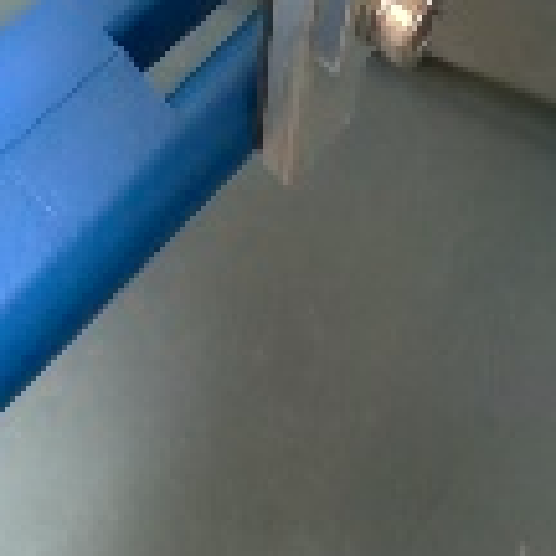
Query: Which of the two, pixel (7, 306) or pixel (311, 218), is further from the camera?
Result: pixel (311, 218)
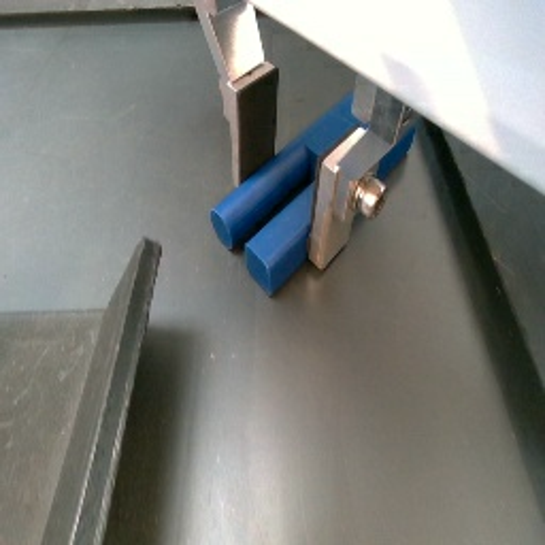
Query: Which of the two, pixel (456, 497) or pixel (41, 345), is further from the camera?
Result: pixel (41, 345)
